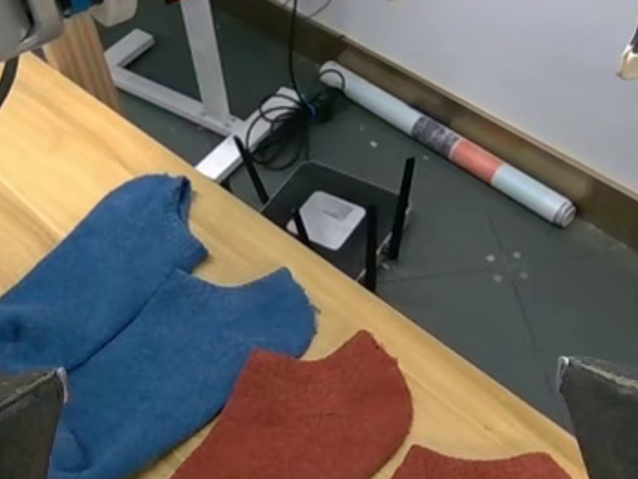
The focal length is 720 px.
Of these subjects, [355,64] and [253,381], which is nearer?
[253,381]

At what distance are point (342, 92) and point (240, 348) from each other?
1.12 m

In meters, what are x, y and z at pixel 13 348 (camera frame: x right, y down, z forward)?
(-0.175, 0.062, 0.391)

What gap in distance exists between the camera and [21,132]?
0.55m

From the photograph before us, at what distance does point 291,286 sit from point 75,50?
0.32 metres

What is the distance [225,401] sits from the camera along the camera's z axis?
0.39 meters

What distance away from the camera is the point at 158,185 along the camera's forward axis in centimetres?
48.0

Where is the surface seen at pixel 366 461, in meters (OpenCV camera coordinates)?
(0.025, 0.115, 0.364)

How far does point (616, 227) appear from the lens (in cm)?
127.1

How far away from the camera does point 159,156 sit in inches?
20.58

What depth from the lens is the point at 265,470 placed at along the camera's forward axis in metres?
0.36

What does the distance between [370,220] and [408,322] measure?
2.492 ft

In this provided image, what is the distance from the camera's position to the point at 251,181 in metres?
1.32

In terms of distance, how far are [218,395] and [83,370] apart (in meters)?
0.08

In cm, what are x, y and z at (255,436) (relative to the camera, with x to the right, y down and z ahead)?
(-3.4, 10.5, 37.2)

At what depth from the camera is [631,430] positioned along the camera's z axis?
8.7cm

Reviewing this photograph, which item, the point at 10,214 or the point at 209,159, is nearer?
the point at 10,214

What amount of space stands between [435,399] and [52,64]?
1.427ft

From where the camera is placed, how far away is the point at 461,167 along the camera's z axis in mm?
1383

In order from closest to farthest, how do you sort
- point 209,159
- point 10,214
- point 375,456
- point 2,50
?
point 2,50 → point 375,456 → point 10,214 → point 209,159

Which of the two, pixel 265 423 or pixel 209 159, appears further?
pixel 209 159

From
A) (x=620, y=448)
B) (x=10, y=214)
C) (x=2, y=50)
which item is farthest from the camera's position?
(x=10, y=214)
